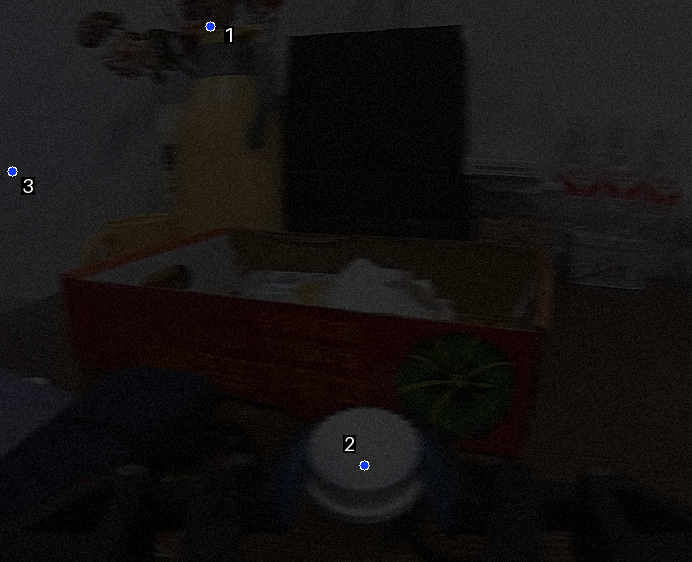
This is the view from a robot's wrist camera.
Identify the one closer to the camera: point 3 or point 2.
point 2
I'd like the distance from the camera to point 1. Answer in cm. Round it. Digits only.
61
